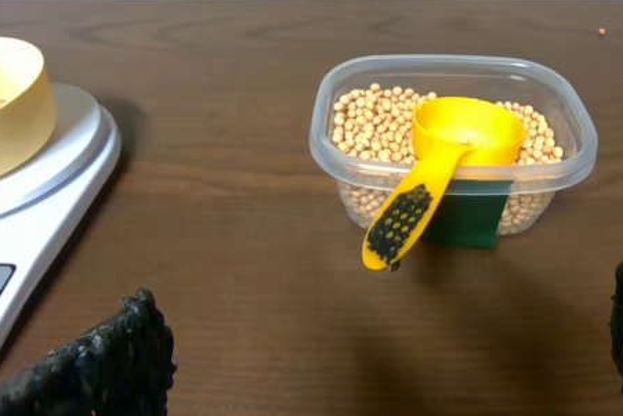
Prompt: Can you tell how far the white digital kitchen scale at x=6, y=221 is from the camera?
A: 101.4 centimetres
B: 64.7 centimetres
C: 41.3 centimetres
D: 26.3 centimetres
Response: D: 26.3 centimetres

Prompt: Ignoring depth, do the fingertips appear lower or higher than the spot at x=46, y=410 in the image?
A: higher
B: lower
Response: A: higher

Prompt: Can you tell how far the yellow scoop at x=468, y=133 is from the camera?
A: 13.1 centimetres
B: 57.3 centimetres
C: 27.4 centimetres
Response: C: 27.4 centimetres

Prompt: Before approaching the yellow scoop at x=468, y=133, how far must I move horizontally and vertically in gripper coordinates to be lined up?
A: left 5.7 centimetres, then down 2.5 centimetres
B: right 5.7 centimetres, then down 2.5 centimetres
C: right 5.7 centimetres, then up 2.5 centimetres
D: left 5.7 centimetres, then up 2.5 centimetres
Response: B: right 5.7 centimetres, then down 2.5 centimetres

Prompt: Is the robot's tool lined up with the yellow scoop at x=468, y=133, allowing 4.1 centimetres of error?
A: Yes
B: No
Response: B: No

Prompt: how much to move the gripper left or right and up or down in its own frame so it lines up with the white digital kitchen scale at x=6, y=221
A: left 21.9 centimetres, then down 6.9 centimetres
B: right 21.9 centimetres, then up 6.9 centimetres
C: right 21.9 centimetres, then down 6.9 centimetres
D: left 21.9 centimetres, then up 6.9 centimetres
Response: A: left 21.9 centimetres, then down 6.9 centimetres

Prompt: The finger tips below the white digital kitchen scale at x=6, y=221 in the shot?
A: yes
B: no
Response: A: yes

